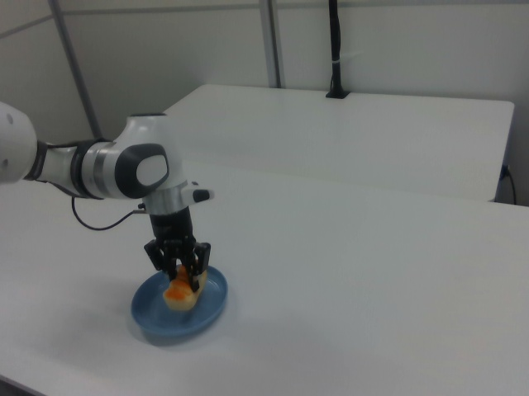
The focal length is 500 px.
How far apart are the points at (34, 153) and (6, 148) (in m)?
0.049
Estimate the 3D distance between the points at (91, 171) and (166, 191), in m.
0.138
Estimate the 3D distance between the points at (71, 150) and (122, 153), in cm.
11.0
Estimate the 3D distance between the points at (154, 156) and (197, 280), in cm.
27.8
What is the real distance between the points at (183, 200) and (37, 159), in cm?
25.4
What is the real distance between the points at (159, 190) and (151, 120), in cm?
12.3
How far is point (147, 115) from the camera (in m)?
0.854
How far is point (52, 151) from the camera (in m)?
0.805
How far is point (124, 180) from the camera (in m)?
0.793
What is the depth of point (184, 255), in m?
0.955
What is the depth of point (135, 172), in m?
0.798
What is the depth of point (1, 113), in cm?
60.5
